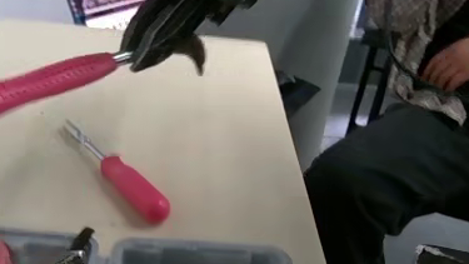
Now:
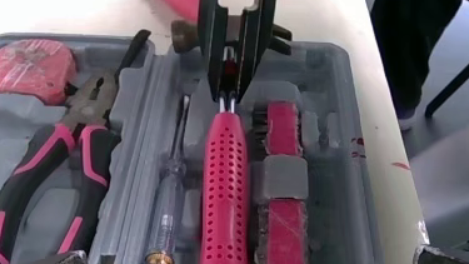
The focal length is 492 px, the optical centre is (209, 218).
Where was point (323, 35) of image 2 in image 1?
[267, 232]
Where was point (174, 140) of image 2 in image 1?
out of view
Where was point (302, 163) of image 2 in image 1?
out of view
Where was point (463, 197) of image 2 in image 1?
out of view
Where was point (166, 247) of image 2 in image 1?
out of view
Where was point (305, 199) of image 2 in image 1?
out of view
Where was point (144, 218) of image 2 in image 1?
out of view
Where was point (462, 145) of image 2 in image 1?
out of view
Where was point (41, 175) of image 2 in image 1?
out of view
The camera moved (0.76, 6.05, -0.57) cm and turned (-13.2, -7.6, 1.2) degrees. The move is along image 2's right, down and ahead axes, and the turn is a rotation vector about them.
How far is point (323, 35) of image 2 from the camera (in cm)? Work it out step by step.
Same point in image 1: (267, 232)
Lens distortion: small
With the camera's turn undone = (267, 232) rotated by (13.2, 7.6, -1.2) degrees = (336, 114)
Disparity in y = 114 - 35 = 79 px
Pixels from centre = 114 - 218 = -104 px
Depth = (focal length × move down - pixels from centre × move ahead) / disparity = (492 × 6.05 - (-104) × (-0.57)) / 79 = (2976.6 - 59.28) / 79 = 2917.32 / 79 = 36.9 cm
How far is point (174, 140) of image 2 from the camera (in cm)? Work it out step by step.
Same point in image 1: out of view, so can't triangulate
Estimated depth ≈ 27.5 cm
